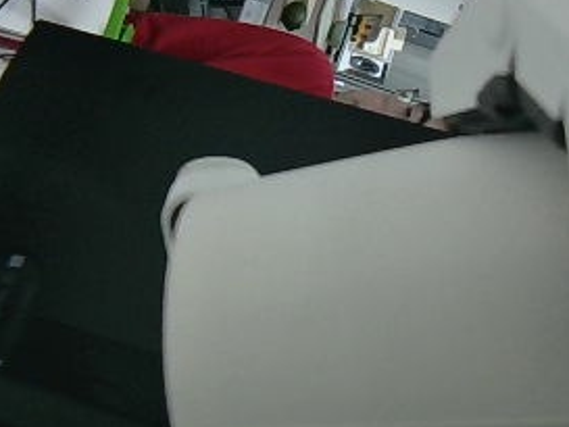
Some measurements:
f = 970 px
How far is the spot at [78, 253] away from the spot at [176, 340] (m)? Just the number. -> 0.527
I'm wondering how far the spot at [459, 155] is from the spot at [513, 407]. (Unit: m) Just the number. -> 0.032
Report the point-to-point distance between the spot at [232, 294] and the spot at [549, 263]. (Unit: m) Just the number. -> 0.040
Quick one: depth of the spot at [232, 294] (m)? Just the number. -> 0.121
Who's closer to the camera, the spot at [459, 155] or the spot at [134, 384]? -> spot at [459, 155]
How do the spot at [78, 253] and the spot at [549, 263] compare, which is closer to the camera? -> spot at [549, 263]
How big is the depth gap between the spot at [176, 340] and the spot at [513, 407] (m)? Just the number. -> 0.021
